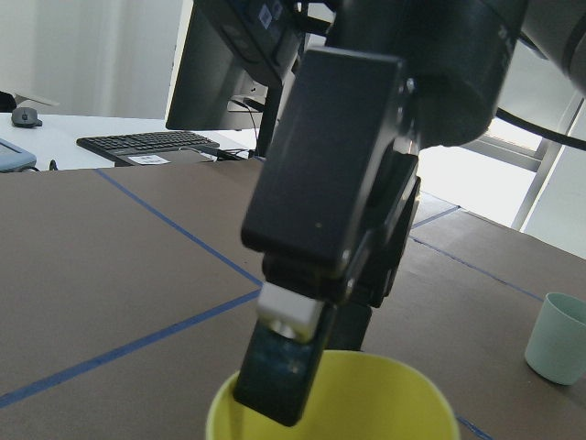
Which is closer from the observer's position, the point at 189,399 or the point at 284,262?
the point at 284,262

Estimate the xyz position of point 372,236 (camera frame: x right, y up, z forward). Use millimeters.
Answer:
(26, -5, 137)

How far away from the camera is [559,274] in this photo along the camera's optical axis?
845mm

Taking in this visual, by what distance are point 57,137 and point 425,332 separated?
103.6 centimetres

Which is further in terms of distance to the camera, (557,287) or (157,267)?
(557,287)

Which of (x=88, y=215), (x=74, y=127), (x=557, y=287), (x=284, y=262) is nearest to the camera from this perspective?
(x=284, y=262)

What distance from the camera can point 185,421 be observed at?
1.035ft

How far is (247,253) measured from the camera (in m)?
0.581

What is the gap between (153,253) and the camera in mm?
517

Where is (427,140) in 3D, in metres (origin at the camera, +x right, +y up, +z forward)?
(0.057, 0.034, 0.179)

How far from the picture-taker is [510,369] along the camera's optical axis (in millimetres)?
492

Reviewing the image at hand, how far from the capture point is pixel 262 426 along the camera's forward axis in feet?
0.473

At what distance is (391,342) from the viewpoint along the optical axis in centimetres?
48.1

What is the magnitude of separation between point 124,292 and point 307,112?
37.5 centimetres

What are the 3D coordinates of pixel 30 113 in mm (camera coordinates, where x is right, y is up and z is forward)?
(-699, 289, 1129)

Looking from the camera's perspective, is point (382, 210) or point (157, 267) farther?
point (157, 267)

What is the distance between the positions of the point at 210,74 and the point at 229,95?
0.097 m

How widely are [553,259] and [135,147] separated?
1051 mm

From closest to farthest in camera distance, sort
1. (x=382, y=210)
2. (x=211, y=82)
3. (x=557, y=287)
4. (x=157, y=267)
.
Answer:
(x=382, y=210)
(x=157, y=267)
(x=557, y=287)
(x=211, y=82)

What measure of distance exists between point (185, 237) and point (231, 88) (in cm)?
57.3

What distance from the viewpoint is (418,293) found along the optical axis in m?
0.610

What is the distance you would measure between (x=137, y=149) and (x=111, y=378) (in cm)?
88.9

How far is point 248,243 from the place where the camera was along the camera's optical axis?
0.390ft
